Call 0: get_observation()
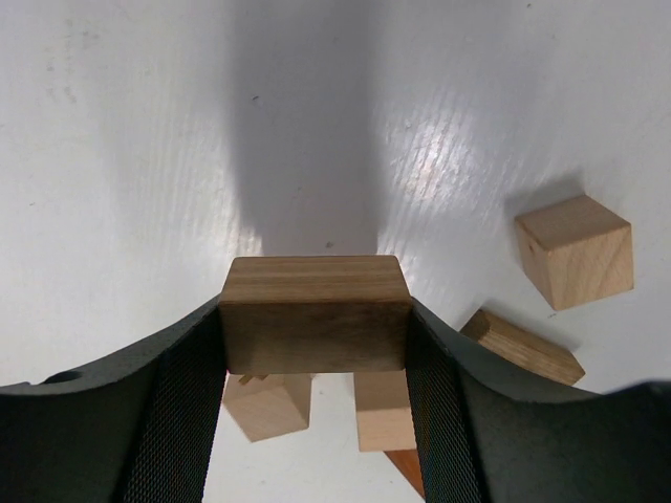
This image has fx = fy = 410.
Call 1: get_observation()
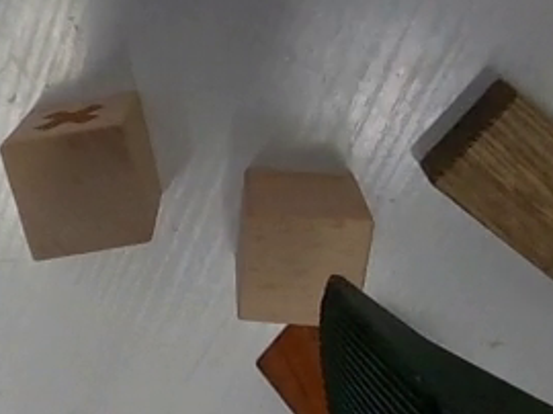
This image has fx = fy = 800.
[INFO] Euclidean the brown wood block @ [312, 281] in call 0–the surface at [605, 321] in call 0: 15.4 centimeters
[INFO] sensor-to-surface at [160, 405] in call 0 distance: 8.5 centimeters
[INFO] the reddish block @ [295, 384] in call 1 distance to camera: 23.1 centimeters
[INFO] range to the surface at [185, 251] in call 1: 22.3 centimeters
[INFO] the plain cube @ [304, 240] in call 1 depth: 19.2 centimeters
